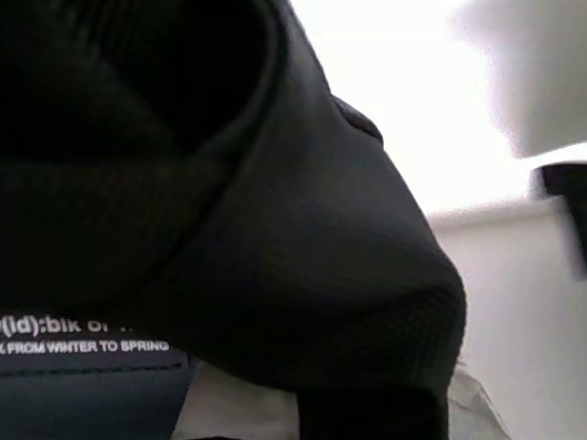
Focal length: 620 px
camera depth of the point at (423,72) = 62.0 cm.
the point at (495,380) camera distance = 55.8 cm.
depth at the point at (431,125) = 65.9 cm.
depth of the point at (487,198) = 70.6 cm.
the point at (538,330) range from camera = 59.0 cm.
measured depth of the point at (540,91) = 61.3 cm.
